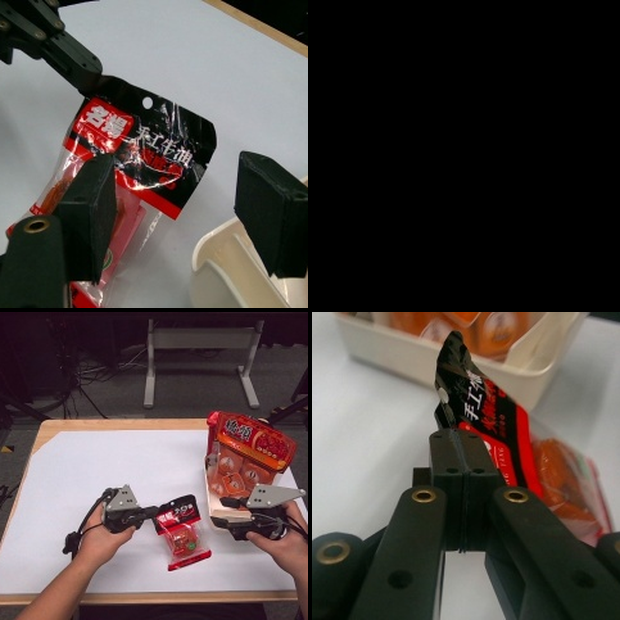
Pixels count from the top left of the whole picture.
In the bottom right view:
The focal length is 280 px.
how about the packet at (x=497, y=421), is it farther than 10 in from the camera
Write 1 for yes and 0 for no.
0
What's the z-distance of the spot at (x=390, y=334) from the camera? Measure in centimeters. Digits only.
23.9
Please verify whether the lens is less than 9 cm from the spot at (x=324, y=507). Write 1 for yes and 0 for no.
0
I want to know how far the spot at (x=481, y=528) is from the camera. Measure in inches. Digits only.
3.5
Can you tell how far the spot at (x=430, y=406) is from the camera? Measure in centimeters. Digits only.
26.2
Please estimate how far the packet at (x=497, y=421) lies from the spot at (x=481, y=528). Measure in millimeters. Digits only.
75
